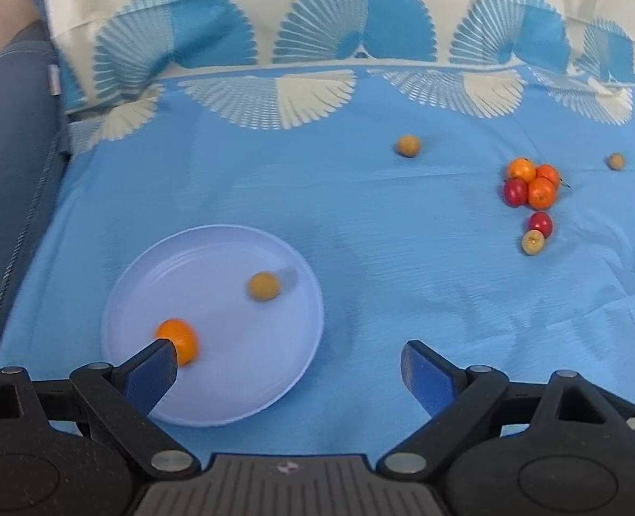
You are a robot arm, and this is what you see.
**Question:** What's nearer the camera in this picture, the plate at column 217, row 405 or point column 517, row 300?
**Answer:** the plate at column 217, row 405

**Question:** What's nearer the camera in this picture, point column 407, row 305 or point column 79, row 164?
**Answer:** point column 407, row 305

**Question:** What's nearer the camera in this picture, point column 575, row 243 or point column 249, row 1?
**Answer:** point column 575, row 243

